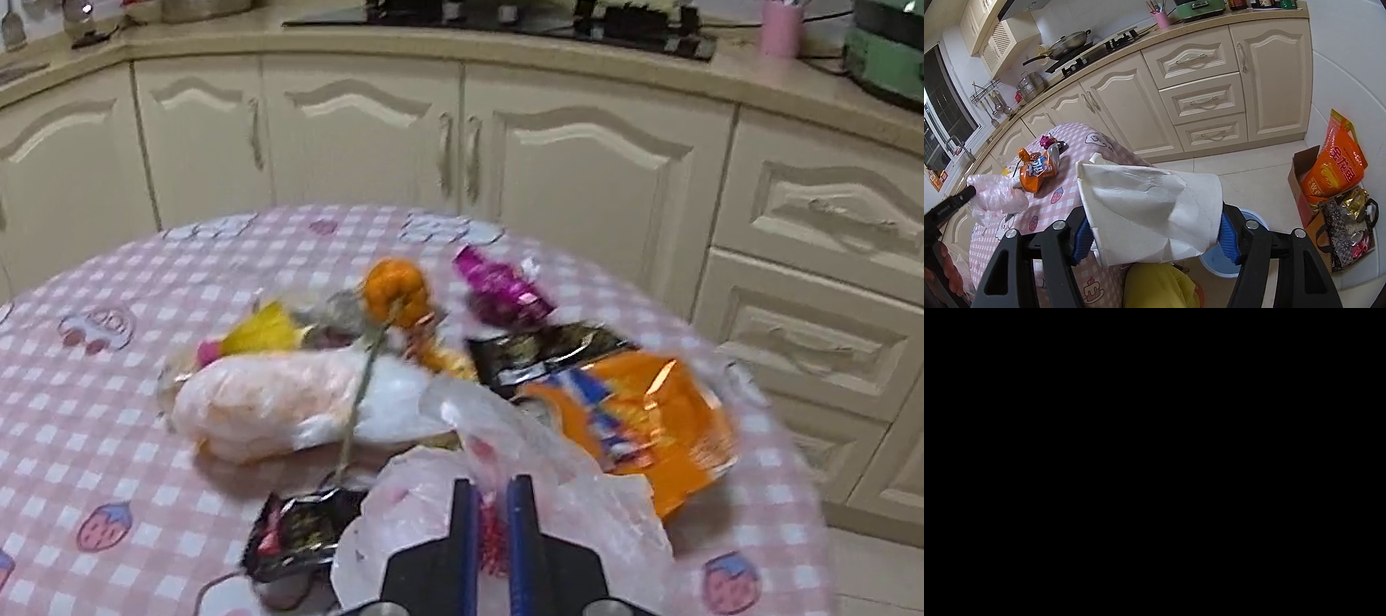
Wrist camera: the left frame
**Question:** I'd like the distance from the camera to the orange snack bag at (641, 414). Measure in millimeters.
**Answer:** 280 millimeters

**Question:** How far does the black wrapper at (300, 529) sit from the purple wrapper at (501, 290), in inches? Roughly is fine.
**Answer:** 7 inches

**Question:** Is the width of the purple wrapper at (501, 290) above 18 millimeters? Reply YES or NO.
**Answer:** YES

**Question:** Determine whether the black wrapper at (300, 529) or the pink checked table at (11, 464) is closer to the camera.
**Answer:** the black wrapper

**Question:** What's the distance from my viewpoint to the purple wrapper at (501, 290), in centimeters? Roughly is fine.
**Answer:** 35 centimeters

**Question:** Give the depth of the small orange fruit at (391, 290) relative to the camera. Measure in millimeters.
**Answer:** 312 millimeters

